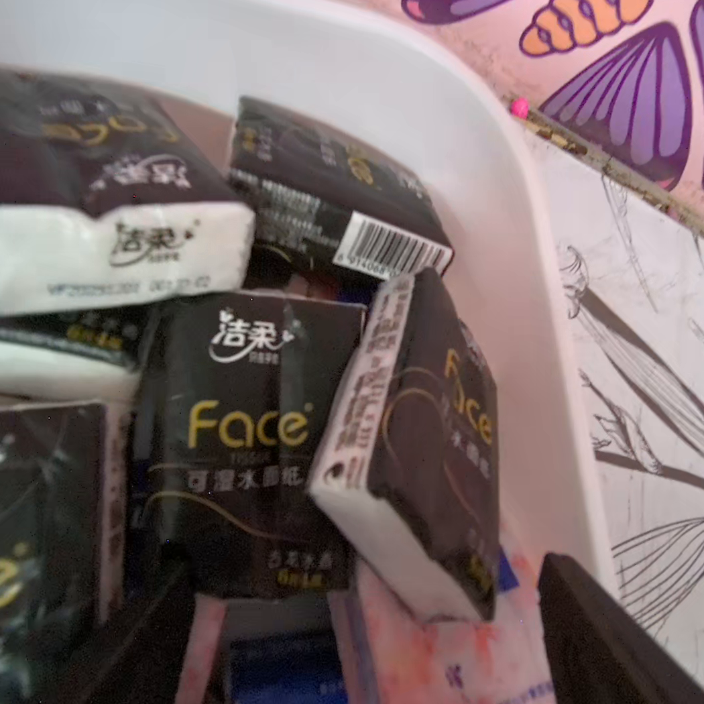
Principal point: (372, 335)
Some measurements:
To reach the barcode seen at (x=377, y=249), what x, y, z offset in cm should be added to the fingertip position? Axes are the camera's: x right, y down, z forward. (0.2, -7.0, 2.4)
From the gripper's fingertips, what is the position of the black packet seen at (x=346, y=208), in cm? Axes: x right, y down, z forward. (-0.6, -7.8, 1.8)
